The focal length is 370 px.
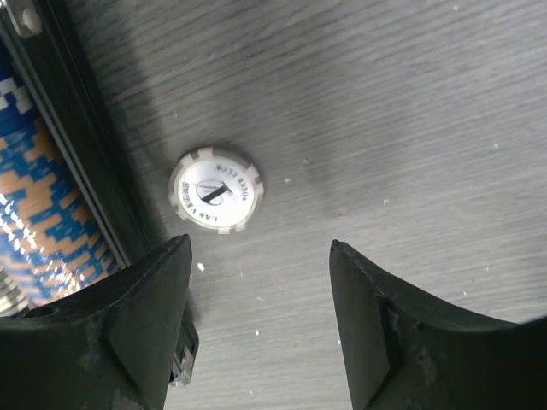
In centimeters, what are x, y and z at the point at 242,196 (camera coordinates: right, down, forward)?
(-1.3, -0.3, 15.4)

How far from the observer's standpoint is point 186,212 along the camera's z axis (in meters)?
0.162

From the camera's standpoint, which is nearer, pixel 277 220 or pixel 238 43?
pixel 238 43

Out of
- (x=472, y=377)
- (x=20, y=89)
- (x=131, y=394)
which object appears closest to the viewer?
(x=472, y=377)

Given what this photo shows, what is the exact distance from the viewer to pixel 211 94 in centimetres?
13.3

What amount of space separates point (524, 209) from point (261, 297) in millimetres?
129

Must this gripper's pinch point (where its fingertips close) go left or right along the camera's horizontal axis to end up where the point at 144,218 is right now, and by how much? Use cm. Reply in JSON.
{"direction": "left", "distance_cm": 5.4}

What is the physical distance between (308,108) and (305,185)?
1.33 inches

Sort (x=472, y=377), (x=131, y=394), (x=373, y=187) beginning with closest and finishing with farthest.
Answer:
(x=472, y=377), (x=131, y=394), (x=373, y=187)

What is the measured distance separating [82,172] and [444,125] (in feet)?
0.411

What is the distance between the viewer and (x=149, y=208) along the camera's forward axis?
6.60 inches

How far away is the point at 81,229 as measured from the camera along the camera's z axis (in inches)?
5.19

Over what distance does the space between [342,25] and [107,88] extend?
85 millimetres

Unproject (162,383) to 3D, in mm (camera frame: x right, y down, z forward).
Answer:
(-34, 55, 111)

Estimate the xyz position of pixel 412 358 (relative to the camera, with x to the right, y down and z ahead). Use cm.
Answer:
(2.5, 2.7, 6.6)

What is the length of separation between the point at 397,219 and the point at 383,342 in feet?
0.296

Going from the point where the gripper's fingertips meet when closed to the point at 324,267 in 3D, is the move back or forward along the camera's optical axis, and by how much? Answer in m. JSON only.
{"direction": "forward", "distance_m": 0.034}

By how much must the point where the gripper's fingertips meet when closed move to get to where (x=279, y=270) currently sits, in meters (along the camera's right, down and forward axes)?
(0.010, 0.016, 0.038)

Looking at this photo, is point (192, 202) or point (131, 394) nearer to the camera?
point (131, 394)

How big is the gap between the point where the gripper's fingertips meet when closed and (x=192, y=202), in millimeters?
35

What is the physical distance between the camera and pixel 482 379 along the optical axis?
0.050 metres

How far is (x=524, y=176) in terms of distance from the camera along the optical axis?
144mm

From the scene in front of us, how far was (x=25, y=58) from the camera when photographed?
0.310ft

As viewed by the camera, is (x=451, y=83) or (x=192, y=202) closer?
(x=451, y=83)

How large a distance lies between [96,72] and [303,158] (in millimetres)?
82

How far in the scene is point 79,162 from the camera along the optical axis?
0.114 meters

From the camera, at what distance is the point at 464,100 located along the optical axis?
0.420 feet
